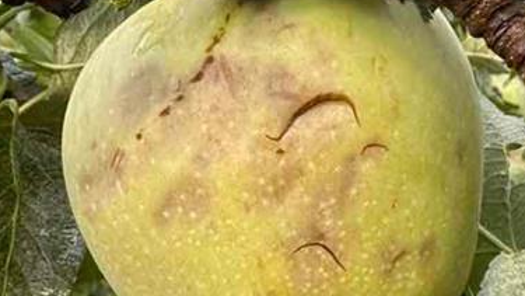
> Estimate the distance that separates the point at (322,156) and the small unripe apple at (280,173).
Approx. 0.3 inches
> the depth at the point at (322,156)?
Approx. 12.8 inches
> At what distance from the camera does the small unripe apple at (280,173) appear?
Approx. 12.8 inches
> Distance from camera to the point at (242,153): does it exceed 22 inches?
No
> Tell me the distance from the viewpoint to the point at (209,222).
Approx. 12.9 inches
